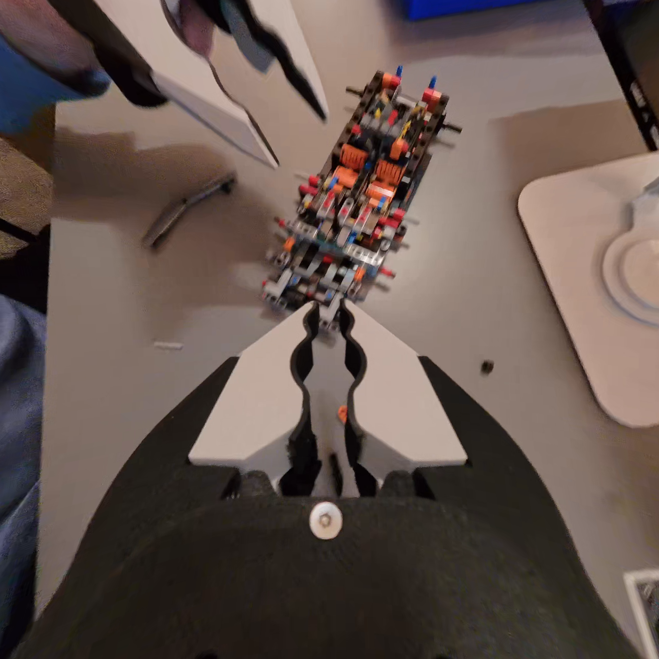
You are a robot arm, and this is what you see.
Taking point column 65, row 67 as the reference, how far behind it is point column 490, row 33 in depth?
A: 5 in
B: 8 in
C: 15 in
D: 27 in
A
Does the lego chassis @ column 360, row 199 or point column 576, row 66 sit farther from the camera?
A: the lego chassis @ column 360, row 199
B: point column 576, row 66
B
how far away is point column 50, row 178 from the camera in this shot
A: 31 in
B: 45 in
B
So how far is the lego chassis @ column 360, row 199 from point column 576, row 66?
A: 11 in
B: 22 in
C: 6 in
D: 43 in
A
how much further is point column 145, row 150 than point column 339, row 434 from the cam
A: 2 in
B: 5 in
A
Please report the distance between the lens and point column 247, row 103.
A: 25 in
B: 11 in
B
Estimate, in the real 3D scene, the distance from point column 247, row 103 to point column 145, row 150.
A: 46 in
B: 5 in
C: 10 in
D: 21 in
B
